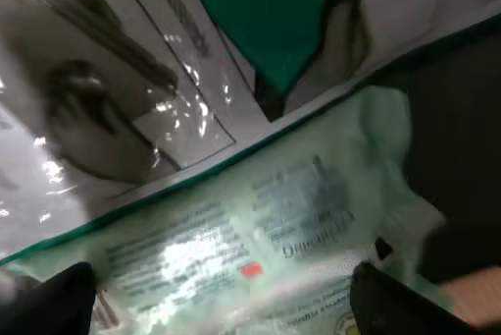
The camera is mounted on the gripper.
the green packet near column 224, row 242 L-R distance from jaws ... Right 2 mm.
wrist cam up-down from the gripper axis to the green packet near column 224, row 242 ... Up 15 mm.
